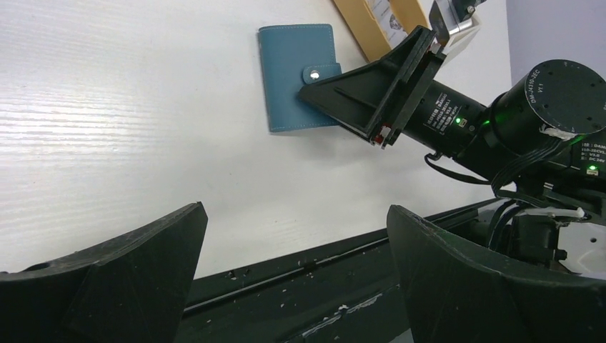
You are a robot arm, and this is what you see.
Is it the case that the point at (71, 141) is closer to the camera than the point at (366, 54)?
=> yes
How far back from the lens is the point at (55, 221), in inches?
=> 8.4 inches
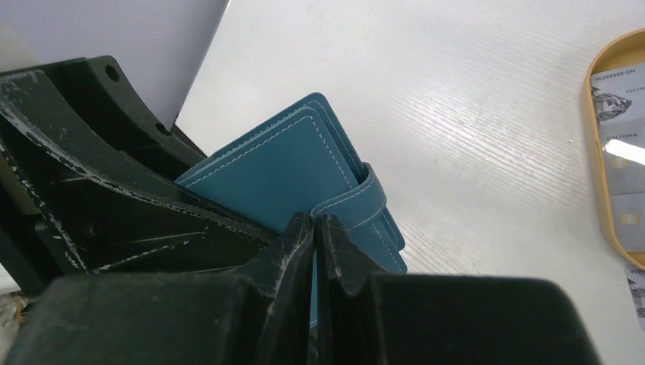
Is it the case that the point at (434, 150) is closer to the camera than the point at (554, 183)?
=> no
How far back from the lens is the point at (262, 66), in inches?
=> 20.0 inches
